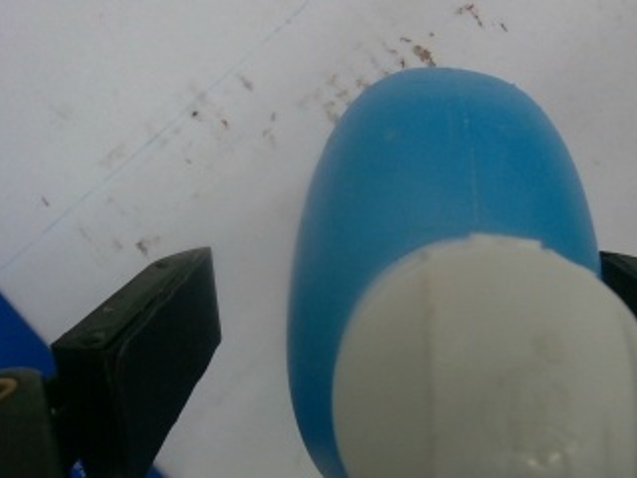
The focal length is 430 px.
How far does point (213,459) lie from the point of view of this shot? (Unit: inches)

9.5 in

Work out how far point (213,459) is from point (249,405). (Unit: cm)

3.6 cm

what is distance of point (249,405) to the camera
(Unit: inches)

9.4 in

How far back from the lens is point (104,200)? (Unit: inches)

9.5 in

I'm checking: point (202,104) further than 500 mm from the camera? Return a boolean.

False

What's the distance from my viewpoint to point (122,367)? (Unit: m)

0.065 m

